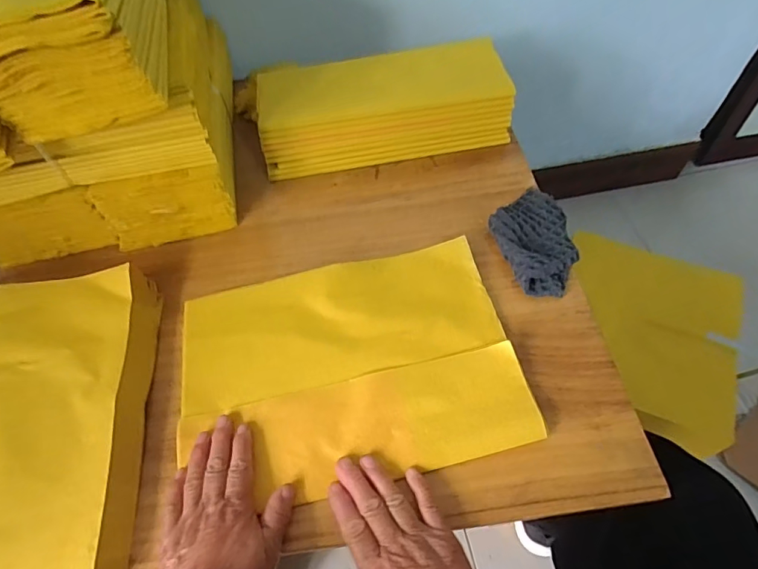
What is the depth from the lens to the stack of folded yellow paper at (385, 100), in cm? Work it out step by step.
Opposite edges: (257, 127), (514, 86)
Actual size across the view ≈ 34.4 cm
Size in pixels = √((514 - 257)² + (127 - 86)²) = 260 px
Focal length ≈ 460 px
Depth = focal length × actual size / size in pixels = 460 × 34.4 / 260 = 60.9 cm
